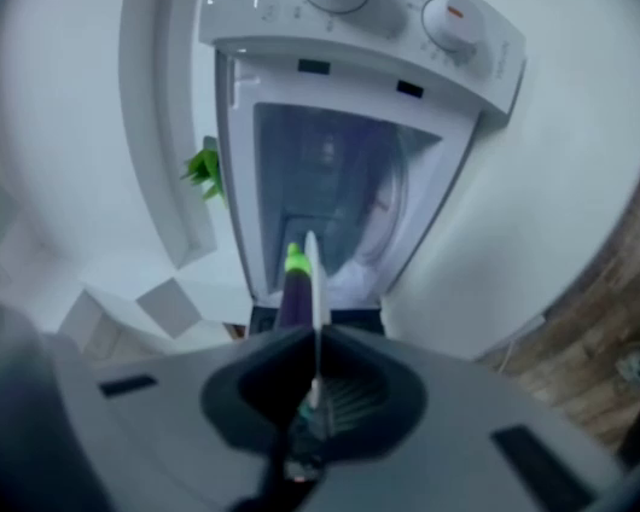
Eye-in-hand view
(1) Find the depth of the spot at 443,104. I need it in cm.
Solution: ~10.7 cm.
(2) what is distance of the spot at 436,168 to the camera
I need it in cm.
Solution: ~15.7 cm.
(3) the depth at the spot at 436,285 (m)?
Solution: ~0.207 m.
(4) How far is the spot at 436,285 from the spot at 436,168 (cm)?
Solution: ~13.9 cm.
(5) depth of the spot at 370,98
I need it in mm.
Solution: ~110 mm.
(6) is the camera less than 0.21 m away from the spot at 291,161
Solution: No.
